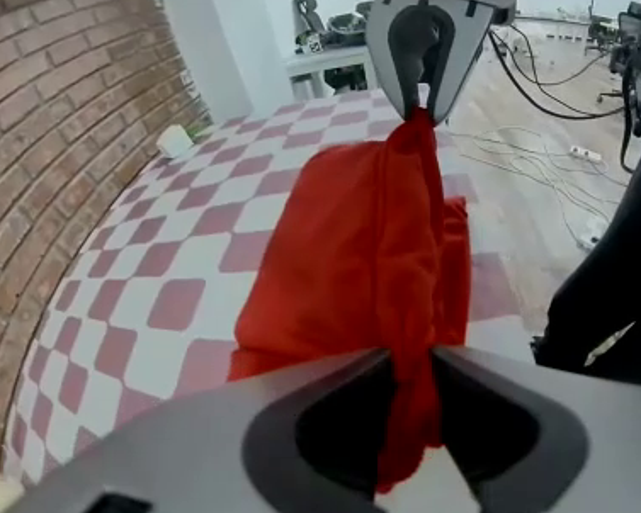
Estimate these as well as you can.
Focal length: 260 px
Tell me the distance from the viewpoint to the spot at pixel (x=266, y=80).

95.9 cm.

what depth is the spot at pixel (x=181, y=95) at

80.9 cm.

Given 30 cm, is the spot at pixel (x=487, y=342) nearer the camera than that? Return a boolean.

True

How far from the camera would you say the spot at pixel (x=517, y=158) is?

126.1 cm.

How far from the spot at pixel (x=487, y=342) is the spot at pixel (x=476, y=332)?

1.2 cm.

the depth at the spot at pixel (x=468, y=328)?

18.0 cm.

